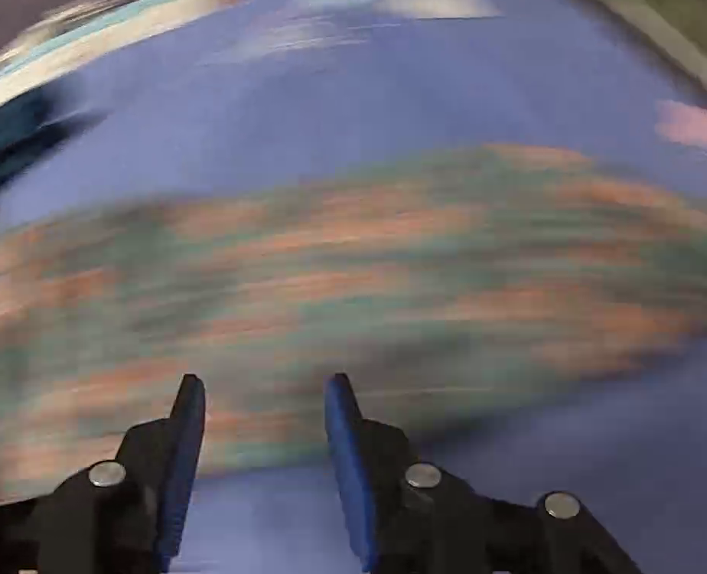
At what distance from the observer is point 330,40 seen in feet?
1.079

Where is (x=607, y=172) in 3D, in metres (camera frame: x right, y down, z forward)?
(0.136, -0.056, 0.215)

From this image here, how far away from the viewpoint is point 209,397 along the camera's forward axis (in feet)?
0.527

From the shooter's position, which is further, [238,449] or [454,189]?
[454,189]

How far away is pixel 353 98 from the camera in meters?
0.270

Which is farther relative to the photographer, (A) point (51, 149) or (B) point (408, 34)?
(A) point (51, 149)

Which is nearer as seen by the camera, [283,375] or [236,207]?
[283,375]

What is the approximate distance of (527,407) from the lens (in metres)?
0.147

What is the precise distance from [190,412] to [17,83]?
0.807 metres

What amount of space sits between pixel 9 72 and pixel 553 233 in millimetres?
875

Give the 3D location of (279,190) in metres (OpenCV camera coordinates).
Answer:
(-0.035, -0.047, 0.224)

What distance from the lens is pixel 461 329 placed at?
0.538 ft

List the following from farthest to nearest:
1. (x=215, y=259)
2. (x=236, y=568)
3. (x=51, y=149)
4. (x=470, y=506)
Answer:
1. (x=51, y=149)
2. (x=215, y=259)
3. (x=236, y=568)
4. (x=470, y=506)

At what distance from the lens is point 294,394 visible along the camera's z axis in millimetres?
159

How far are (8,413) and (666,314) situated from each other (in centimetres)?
29.2

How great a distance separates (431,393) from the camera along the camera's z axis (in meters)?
0.153

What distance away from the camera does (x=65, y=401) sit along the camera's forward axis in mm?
164

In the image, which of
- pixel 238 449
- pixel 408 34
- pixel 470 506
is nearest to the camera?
pixel 470 506

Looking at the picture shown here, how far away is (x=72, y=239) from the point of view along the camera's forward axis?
0.221 meters

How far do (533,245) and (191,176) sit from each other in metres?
0.181

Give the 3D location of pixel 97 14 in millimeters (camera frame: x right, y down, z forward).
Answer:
(-440, -498, 651)

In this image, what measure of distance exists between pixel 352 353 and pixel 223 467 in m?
0.059

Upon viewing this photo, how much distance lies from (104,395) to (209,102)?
0.215m
